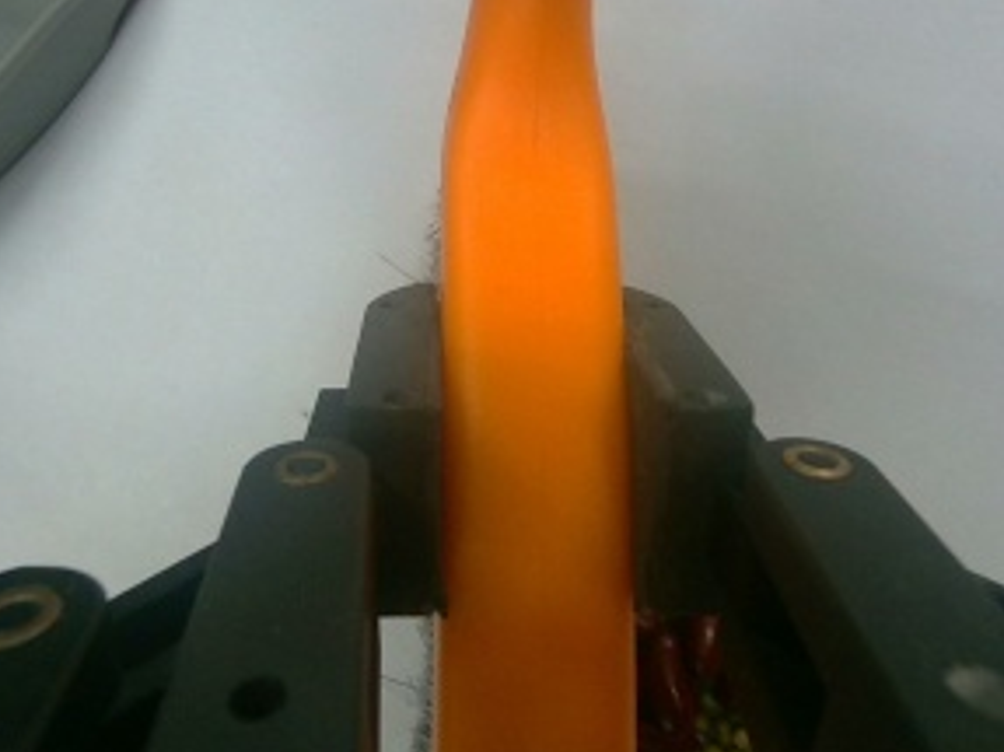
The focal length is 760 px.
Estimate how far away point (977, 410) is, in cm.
13.3
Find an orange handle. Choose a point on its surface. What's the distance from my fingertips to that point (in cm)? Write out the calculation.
Where the fingertips would meet: at (520, 400), depth ≈ 11.2 cm
Orange handle: at (536, 715), depth ≈ 7.9 cm
Ahead = object depth − fingertip depth = 7.9 − 11.2 = -3.3 cm
Right of the fingertips ≈ -0.1 cm
Down from the fingertips ≈ 3.1 cm
Distance = √(ahead² + right² + down²) = √((-3.3)² + (-0.1)² + 3.1²) = 4.5 cm
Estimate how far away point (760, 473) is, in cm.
7.2
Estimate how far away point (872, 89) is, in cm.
15.2
